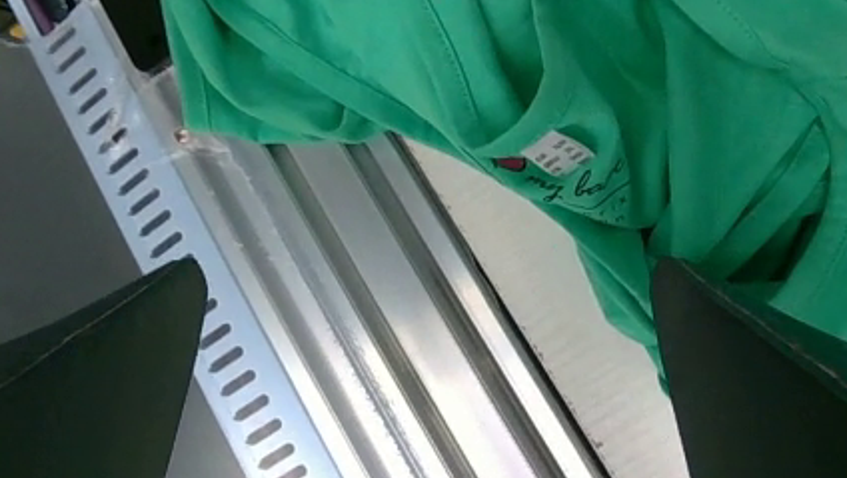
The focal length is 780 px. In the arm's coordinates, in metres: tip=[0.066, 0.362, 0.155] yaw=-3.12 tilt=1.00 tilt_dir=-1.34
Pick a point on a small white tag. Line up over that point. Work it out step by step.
Small white tag: pixel (556, 151)
Where the gripper would land: (553, 269)
Gap right in the picture ≈ 0.011 m
Gap up in the picture ≈ 0.036 m
Picture right, in the arm's axes = (cos(yaw), sin(yaw)) = (cos(-3.12), sin(-3.12)) = (-1.000, -0.022)
Picture up, in the arm's axes = (-sin(yaw), cos(yaw)) = (0.022, -1.000)
Move = gap right * picture right + gap up * picture up = 0.011 * (-1.000, -0.022) + 0.036 * (0.022, -1.000) = (-0.010, -0.036) m
Target = tip + move = (0.066, 0.362) + (-0.010, -0.036) = (0.056, 0.326) m
Distance to move = sqrt((-0.010)^2 + (-0.036)^2) = 0.037 m
Lined up already (within 0.02 m)? 0.037 >= 0.02, so no
